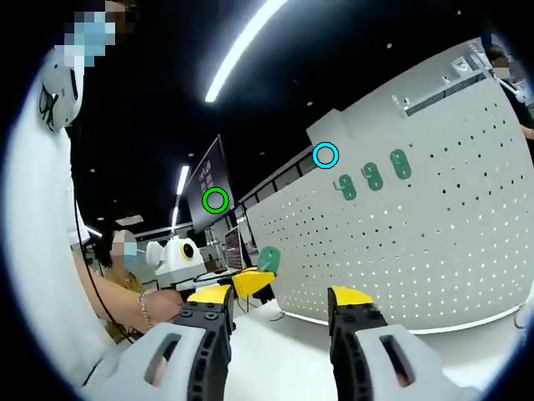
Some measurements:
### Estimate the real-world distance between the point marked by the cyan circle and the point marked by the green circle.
248.2 cm

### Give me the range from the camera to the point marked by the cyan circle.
Looks like 286.3 cm.

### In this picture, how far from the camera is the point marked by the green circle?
The point marked by the green circle sits about 81.8 cm away.

